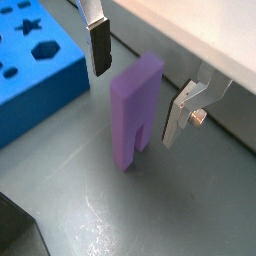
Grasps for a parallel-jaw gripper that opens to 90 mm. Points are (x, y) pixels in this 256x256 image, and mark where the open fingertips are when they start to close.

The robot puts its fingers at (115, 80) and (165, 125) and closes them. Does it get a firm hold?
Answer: Yes

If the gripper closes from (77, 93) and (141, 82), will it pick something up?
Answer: No

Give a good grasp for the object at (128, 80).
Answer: [[100, 109], [167, 98]]

